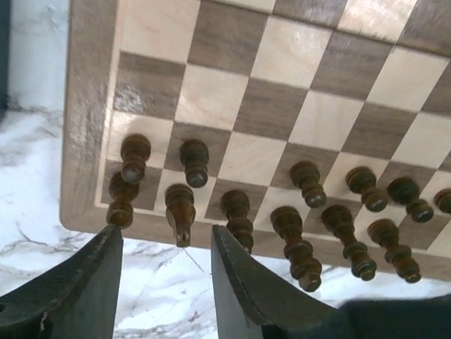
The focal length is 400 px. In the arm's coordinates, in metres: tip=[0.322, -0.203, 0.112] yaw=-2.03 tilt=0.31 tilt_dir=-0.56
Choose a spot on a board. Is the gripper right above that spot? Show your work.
Board: pixel (332, 84)
Where the gripper would land: (165, 145)
Offset right in the image ~ 0.082 m
Offset up in the image ~ 0.033 m
Image right, in the arm's axes = (cos(yaw), sin(yaw)) = (cos(-2.03), sin(-2.03)) = (-0.443, -0.896)
Image up, in the arm's axes = (-sin(yaw), cos(yaw)) = (0.896, -0.443)
Move = offset right * image right + offset up * image up = 0.082 * (-0.443, -0.896) + 0.033 * (0.896, -0.443) = (-0.007, -0.088) m
New position = tip + move = (0.322, -0.203) + (-0.007, -0.088) = (0.315, -0.291) m
Distance to move = sqrt((-0.007)**2 + (-0.088)**2) = 0.088 m
Lined up (within 0.02 m)? 0.088 >= 0.02, so no
